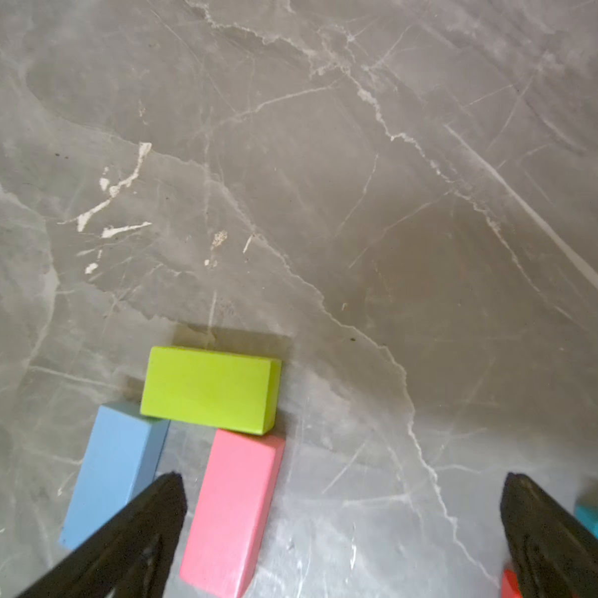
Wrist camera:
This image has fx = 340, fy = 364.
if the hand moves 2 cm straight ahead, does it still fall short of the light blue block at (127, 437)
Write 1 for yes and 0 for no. 1
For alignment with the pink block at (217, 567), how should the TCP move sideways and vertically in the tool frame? 5.1 cm to the left; 6.9 cm down
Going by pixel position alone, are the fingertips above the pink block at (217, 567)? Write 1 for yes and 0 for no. 1
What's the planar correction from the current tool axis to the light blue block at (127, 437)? 9.6 cm to the left; 3.3 cm down
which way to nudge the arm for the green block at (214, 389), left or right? Left
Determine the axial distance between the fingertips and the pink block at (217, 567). About 1.7 cm
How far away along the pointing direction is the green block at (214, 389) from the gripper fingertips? About 5.5 cm
